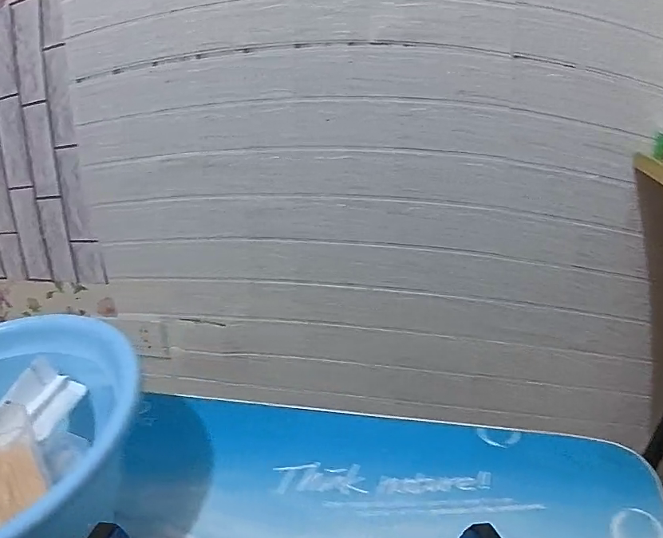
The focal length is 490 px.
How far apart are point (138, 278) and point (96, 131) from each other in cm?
29.4

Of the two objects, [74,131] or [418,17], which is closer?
[418,17]

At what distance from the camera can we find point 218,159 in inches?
29.75

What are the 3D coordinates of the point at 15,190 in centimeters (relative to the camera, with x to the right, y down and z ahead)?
(-62.0, -19.8, 83.2)

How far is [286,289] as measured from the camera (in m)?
0.83

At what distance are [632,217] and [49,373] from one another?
0.78 meters

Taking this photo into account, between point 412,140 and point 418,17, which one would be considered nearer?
point 418,17

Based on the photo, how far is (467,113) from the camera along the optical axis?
662mm

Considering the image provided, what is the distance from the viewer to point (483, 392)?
0.84 m

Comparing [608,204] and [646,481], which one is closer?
[646,481]

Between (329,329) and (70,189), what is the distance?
549mm

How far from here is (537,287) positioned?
745 millimetres

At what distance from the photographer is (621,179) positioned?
645mm

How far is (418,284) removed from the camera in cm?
78.6

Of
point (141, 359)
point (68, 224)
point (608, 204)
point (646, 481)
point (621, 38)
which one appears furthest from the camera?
point (141, 359)

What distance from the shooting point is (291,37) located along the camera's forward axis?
658 millimetres

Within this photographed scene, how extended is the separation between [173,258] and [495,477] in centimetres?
68.5

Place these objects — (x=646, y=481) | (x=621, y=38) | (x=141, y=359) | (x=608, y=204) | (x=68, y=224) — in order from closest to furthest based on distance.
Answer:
(x=646, y=481) → (x=621, y=38) → (x=608, y=204) → (x=68, y=224) → (x=141, y=359)

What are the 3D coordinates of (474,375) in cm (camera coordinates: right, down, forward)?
(25.7, 18.2, 83.2)

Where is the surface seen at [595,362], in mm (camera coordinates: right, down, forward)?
(475, 139, 773)

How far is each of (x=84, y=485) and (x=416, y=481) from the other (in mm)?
225

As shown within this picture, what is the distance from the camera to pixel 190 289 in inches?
34.17

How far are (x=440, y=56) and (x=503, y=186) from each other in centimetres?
21.2
